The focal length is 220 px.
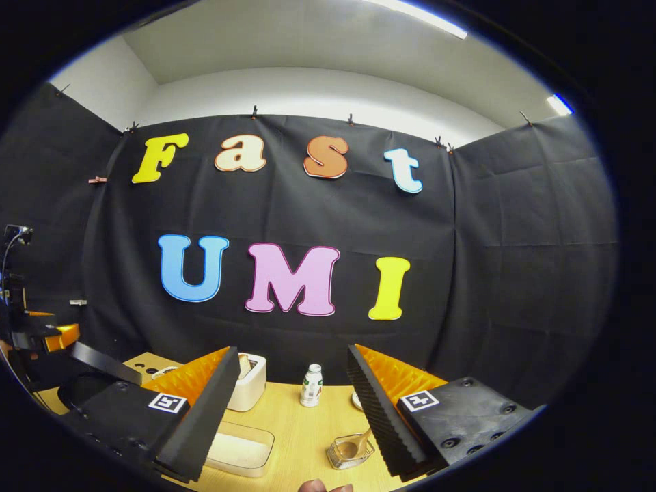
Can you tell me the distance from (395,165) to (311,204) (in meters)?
0.520

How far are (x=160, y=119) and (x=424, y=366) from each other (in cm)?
207.4

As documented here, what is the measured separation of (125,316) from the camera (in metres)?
0.592

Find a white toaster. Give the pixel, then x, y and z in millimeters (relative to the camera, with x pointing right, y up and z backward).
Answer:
(252, 381), at (-205, -458, -505)

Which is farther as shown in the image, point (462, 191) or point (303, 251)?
point (462, 191)

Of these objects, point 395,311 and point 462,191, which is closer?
point 395,311

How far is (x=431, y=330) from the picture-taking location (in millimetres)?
931

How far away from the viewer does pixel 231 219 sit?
82.0 cm

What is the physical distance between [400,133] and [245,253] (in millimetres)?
1144

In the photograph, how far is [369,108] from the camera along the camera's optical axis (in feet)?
3.818

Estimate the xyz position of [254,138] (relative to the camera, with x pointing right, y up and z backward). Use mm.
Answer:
(-325, 582, -879)

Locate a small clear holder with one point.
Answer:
[348, 452]

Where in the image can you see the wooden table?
(298, 424)

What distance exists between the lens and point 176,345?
0.680 metres

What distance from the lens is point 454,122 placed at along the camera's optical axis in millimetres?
1241

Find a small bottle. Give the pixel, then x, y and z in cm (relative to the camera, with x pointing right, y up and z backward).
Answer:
[311,385], at (-3.2, -47.9, -54.3)

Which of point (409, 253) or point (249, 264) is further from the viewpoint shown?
point (409, 253)

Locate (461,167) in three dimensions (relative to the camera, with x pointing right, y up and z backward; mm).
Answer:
(826, 531, -1062)

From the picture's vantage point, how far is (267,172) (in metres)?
0.896

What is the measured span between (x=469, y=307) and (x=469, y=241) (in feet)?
1.216

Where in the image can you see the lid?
[104,362]

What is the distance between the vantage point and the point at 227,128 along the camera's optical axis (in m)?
0.833
